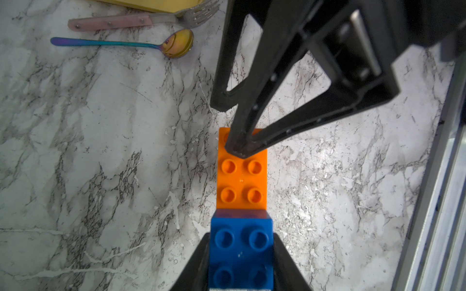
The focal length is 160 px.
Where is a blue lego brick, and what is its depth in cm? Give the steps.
Pixel: (241, 232)
Edges: (209, 248), (272, 249)
Apparent span = sqrt((272 - 209)^2 + (249 - 248)^2) = 63 px
Actual span ≈ 3.0 cm
Distance from the camera = focal length * actual span / apparent span = 160 * 3.0 / 63 = 7.6 cm
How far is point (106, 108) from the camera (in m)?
0.220
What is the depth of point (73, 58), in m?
0.223
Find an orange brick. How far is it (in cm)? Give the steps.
Pixel: (241, 175)
Edges: (217, 168), (266, 169)
Apparent span = sqrt((266 - 217)^2 + (169 - 168)^2) = 49 px
Actual span ≈ 3.0 cm
Distance from the camera = focal length * actual span / apparent span = 160 * 3.0 / 49 = 9.8 cm
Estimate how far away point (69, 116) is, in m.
0.217
